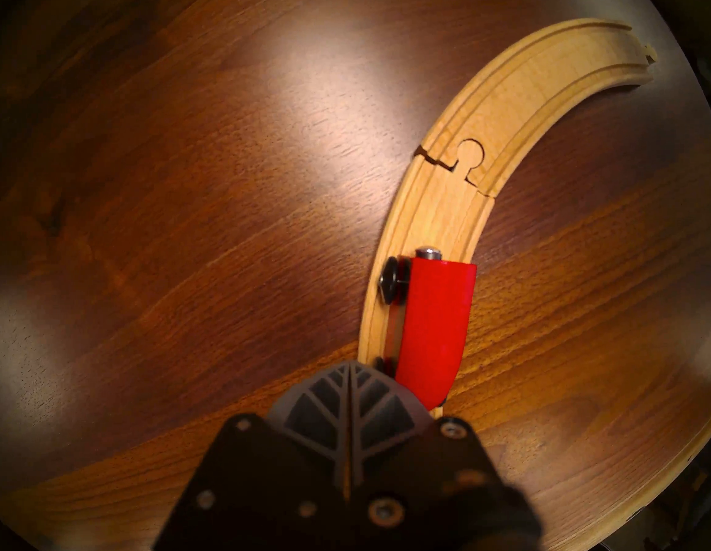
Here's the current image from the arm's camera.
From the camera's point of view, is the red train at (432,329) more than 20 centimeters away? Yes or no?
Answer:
No
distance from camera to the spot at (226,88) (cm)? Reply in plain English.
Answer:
12.6 centimeters, roughly.
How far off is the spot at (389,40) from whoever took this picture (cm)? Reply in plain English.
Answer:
Approximately 12.7 centimeters.
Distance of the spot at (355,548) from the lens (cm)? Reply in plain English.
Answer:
Looks like 4.4 centimeters.
